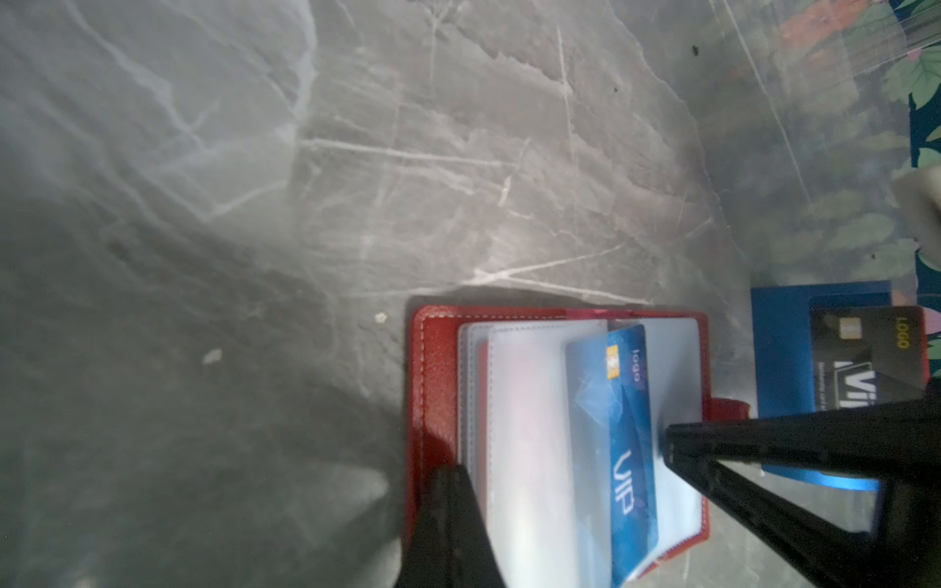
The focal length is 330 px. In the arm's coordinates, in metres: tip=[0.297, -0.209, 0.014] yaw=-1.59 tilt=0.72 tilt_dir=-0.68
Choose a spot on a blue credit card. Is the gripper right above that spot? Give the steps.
Blue credit card: at (625, 354)
Going straight down, the gripper lands at: (451, 486)
Error right in the image ≈ 0.071 m
Error up in the image ≈ 0.032 m
Image right, in the arm's axes = (cos(yaw), sin(yaw)) = (cos(-1.59), sin(-1.59)) = (-0.019, -1.000)
Image up, in the arm's axes = (-sin(yaw), cos(yaw)) = (1.000, -0.019)
Move = error right × image right + error up × image up = 0.071 × (-0.019, -1.000) + 0.032 × (1.000, -0.019) = (0.031, -0.072) m
New position = tip + move = (0.297, -0.209) + (0.031, -0.072) = (0.328, -0.281) m
Distance to move = √(0.031² + (-0.072)²) = 0.078 m
Lined up (within 0.02 m)? 0.078 ≥ 0.02, so no
